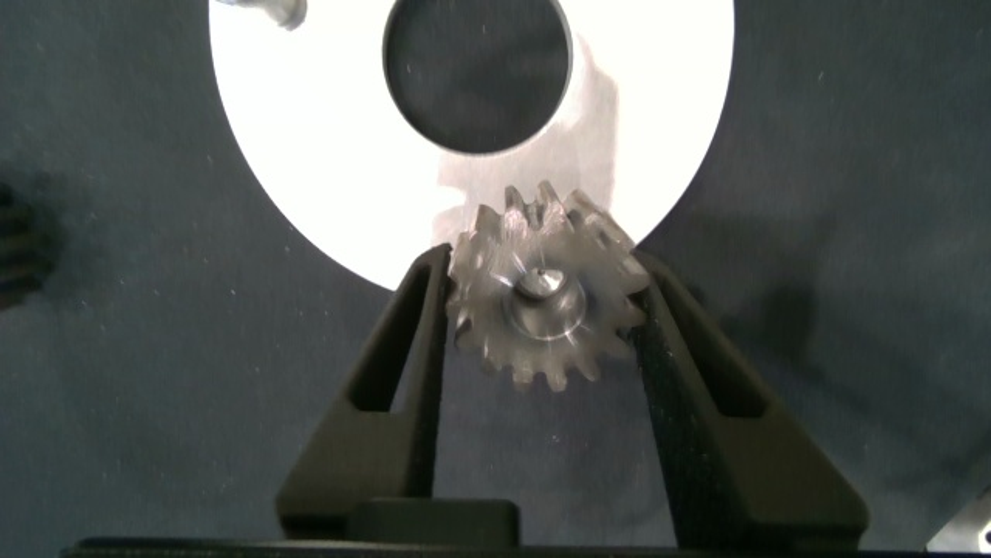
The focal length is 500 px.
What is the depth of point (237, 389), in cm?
16.2
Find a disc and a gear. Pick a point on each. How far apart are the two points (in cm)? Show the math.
Disc: pixel (377, 192), depth ~ 14.2 cm
Gear: pixel (548, 272), depth ~ 10.6 cm
Offset across the image ~ 5.0 cm
Depth offset = 14.2 - 10.6 = 3.6 cm
Distance = sqrt(offset across the image**2 + depth offset**2) = sqrt(5.0**2 + 3.6**2) = 6.2 cm
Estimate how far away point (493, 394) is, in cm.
16.7
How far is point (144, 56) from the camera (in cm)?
13.6
